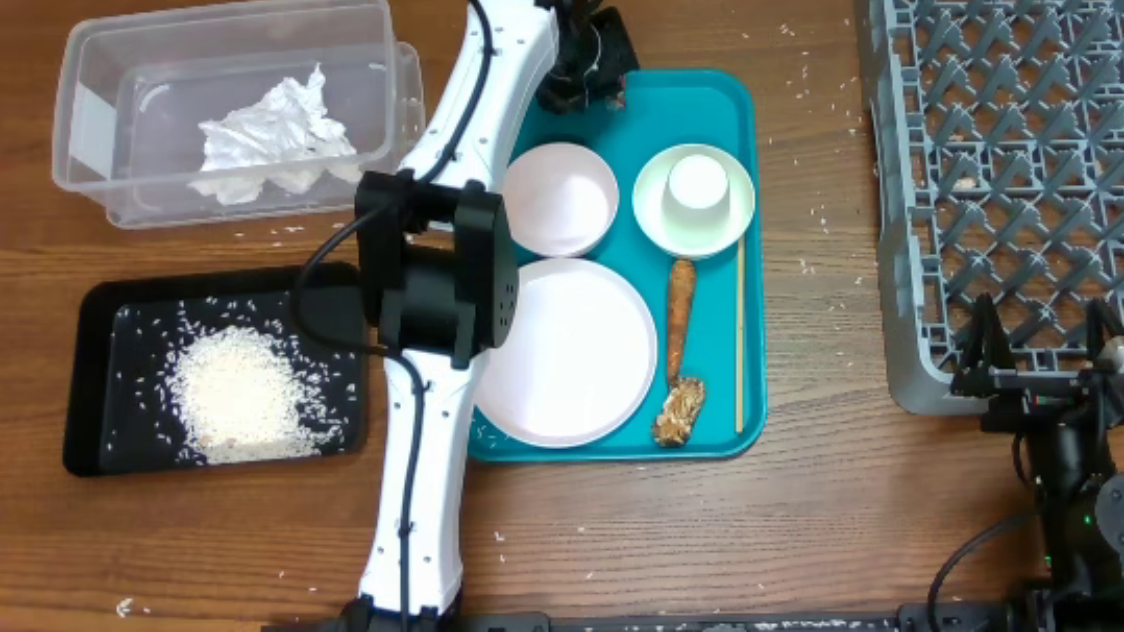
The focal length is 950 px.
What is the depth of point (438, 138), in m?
0.62
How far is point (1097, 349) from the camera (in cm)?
75.1
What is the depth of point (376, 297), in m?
0.63
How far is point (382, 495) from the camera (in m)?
0.67
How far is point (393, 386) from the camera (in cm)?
65.0
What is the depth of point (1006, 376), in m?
0.68
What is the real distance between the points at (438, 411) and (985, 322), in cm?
40.6
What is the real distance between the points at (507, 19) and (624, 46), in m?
0.22
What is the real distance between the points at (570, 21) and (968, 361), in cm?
40.6
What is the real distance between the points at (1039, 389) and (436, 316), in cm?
42.6
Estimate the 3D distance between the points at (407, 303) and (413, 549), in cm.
17.6
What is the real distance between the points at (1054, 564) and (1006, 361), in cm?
14.3
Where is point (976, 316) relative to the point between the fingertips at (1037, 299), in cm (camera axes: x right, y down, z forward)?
-5.1, 1.2, -1.0
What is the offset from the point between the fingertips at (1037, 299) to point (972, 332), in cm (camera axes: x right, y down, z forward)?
-5.4, 2.5, -1.0
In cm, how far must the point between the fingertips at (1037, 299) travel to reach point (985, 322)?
6.1
